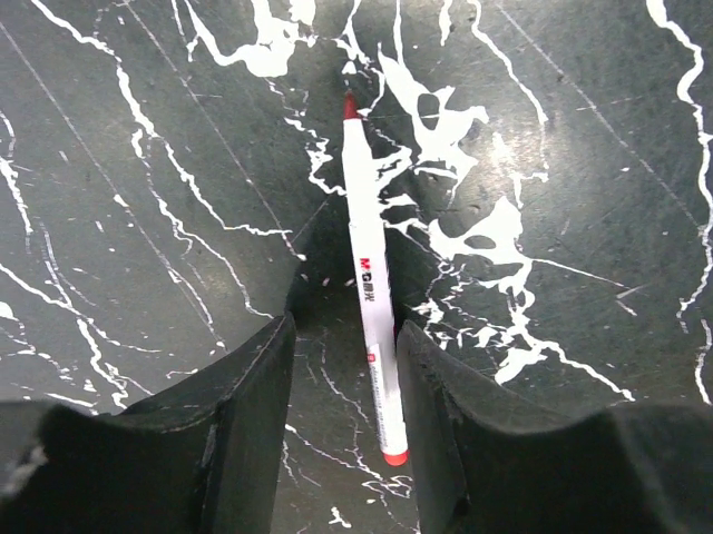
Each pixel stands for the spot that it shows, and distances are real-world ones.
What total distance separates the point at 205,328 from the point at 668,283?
0.506ft

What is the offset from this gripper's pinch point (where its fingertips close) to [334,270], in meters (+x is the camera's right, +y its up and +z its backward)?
(-0.003, 0.019, 0.008)

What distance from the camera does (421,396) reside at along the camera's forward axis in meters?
0.086

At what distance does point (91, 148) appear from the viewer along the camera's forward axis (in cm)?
12.8

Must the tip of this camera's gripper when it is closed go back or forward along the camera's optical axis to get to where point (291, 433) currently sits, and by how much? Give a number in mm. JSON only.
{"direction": "forward", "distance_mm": 27}

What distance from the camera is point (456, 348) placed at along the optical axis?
0.501 feet

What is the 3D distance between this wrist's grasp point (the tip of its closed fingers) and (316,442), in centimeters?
6.0

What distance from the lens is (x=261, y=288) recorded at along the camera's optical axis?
0.146 m

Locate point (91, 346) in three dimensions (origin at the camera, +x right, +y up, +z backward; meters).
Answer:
(-0.096, -0.029, -0.162)

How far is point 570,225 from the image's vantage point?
0.427 ft

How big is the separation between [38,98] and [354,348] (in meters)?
0.123

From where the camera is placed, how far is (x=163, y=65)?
116 millimetres

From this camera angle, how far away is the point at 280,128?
0.401 ft

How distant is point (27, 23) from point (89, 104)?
23 millimetres

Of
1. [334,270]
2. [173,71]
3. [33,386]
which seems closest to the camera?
[173,71]

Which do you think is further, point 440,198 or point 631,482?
point 440,198

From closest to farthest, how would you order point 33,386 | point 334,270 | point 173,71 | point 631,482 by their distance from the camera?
point 631,482
point 173,71
point 334,270
point 33,386

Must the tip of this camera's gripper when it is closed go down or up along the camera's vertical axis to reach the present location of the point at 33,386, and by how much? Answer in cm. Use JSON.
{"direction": "down", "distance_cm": 2.8}

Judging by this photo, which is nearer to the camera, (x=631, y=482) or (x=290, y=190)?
(x=631, y=482)

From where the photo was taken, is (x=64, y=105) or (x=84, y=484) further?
(x=64, y=105)

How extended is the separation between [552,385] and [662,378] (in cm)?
3.8

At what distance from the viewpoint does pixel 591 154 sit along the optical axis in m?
0.120

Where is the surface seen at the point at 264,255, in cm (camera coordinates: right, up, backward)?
(-2.7, 0.5, -14.1)

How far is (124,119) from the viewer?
124 mm

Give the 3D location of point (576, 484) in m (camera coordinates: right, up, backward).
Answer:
(0.019, -0.018, -0.036)

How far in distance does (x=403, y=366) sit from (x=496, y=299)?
0.158ft

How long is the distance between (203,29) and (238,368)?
0.086 meters
